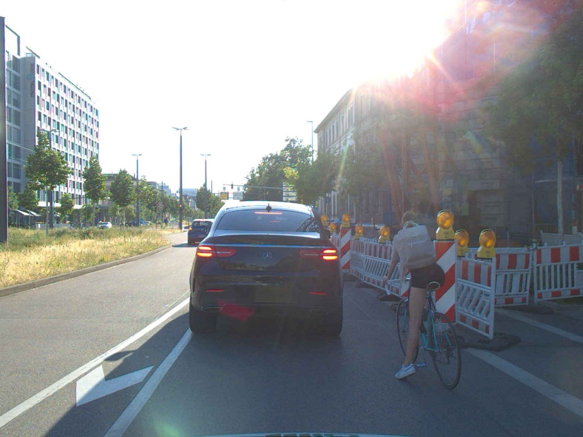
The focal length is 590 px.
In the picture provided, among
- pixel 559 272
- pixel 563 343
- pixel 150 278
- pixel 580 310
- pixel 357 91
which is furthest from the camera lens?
pixel 357 91

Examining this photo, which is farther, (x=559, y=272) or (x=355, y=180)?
(x=355, y=180)

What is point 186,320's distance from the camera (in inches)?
344

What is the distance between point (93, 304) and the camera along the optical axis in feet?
33.3

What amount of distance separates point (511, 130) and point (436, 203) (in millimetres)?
3264

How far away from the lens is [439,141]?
50.5 feet

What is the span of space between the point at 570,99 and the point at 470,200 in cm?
613

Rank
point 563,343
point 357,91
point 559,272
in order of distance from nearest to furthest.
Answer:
point 563,343 → point 559,272 → point 357,91

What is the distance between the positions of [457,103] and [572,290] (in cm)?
777

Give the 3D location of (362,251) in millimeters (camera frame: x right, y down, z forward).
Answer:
(1825, 811, 15150)

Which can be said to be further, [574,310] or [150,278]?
[150,278]

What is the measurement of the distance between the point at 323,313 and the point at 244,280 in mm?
1038

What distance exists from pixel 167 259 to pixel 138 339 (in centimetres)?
1442

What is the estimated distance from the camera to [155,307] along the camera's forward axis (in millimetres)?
9953

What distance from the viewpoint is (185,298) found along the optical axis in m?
11.0

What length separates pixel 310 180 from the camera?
143 feet

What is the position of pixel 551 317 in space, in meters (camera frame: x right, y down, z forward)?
(4.24, 1.54, 9.69)

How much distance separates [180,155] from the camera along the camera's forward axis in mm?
73302

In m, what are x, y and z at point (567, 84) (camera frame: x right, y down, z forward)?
(5.04, -2.34, 10.84)

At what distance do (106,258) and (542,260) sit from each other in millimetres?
13272

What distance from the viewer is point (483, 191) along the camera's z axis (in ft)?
54.5

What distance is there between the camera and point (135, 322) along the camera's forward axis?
8.48m
